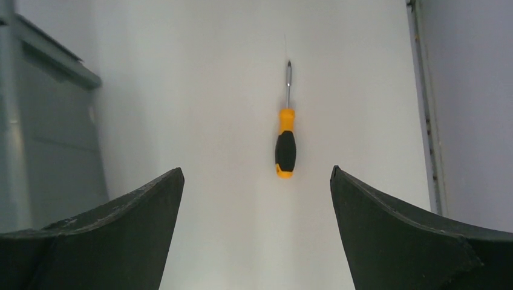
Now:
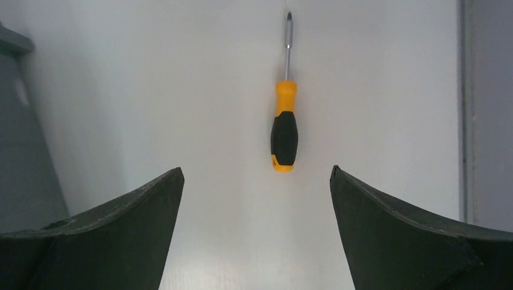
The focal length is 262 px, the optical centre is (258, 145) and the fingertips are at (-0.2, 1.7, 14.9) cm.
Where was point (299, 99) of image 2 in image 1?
[297, 123]
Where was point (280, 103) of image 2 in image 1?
[282, 124]
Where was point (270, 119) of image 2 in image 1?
[275, 137]
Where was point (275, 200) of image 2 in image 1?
[278, 202]
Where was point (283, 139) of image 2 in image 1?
[285, 152]
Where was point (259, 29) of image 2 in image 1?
[266, 72]
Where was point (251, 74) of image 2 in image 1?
[260, 104]
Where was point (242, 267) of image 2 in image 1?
[250, 271]
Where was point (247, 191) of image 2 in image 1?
[255, 194]
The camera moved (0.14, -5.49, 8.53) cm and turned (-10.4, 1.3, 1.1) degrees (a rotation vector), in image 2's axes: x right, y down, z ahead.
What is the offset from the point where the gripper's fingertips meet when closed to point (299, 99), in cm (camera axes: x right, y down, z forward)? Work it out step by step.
Match in image 1: (297, 123)
Lens distortion: small
Without the rotation = (297, 123) rotated by (10.4, -1.3, -1.1) degrees = (291, 73)
Shift in y = 73 - 99 = -26 px
Pixels from centre = 73 - 145 = -72 px
Depth = (focal length * move down - pixels from centre * move ahead) / shift = (262 * (-5.49) - (-72) * 8.53) / (-26) = (-1438.38 - (-614.16)) / (-26) = -824.22 / (-26) = 31.7 cm
Right of the camera = (x - centre x) * depth / focal length = (299 - 258) * 31.7 / 262 = 5.0 cm
Down from the camera = (y - centre y) * depth / focal length = (99 - 145) * 31.7 / 262 = -5.6 cm
Offset = (right, down, depth) - fingertips = (5.0, -5.6, 31.7) - (-0.2, 1.7, 14.9) = (5.2, -7.3, 16.8) cm
Would closing now pinch that exact spot? no
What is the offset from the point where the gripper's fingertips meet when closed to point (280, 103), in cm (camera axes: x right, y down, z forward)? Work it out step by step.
Match in image 1: (282, 124)
Lens distortion: small
Without the rotation = (282, 124) rotated by (10.4, -1.3, -1.1) degrees = (276, 75)
Shift in y = 75 - 103 = -28 px
Pixels from centre = 75 - 145 = -70 px
Depth = (focal length * move down - pixels from centre * move ahead) / shift = (262 * (-5.49) - (-70) * 8.53) / (-28) = (-1438.38 - (-597.1)) / (-28) = -841.28 / (-28) = 30.0 cm
Right of the camera = (x - centre x) * depth / focal length = (280 - 258) * 30.0 / 262 = 2.5 cm
Down from the camera = (y - centre y) * depth / focal length = (103 - 145) * 30.0 / 262 = -4.8 cm
Offset = (right, down, depth) - fingertips = (2.5, -4.8, 30.0) - (-0.2, 1.7, 14.9) = (2.7, -6.5, 15.1) cm
Would closing now pinch that exact spot? no
